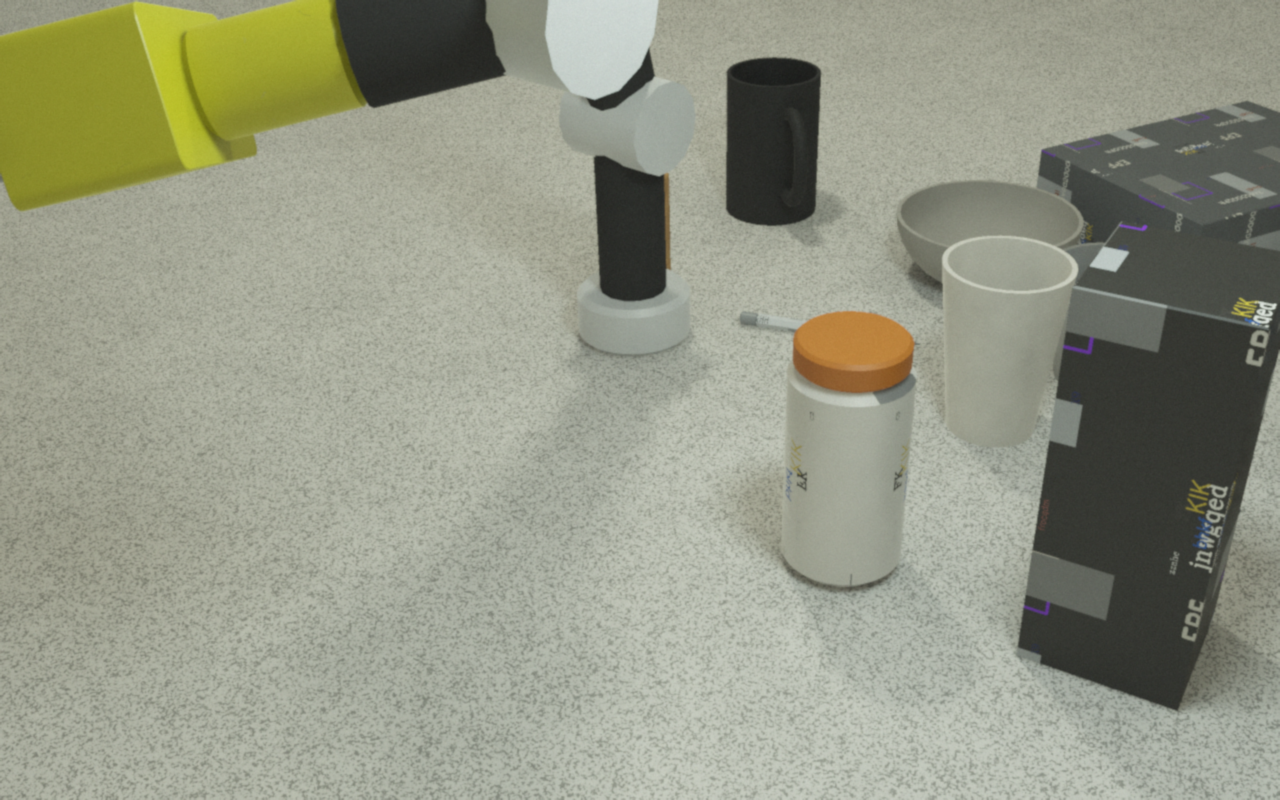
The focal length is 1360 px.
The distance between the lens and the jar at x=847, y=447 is sixty-five centimetres.
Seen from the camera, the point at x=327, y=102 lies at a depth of forty-nine centimetres.
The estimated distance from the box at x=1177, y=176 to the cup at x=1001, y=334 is thirty-two centimetres.
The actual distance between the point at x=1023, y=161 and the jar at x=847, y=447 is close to sixty-three centimetres.
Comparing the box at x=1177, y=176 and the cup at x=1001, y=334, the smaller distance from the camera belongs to the cup.
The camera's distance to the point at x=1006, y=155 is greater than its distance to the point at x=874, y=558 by fifty-one centimetres.
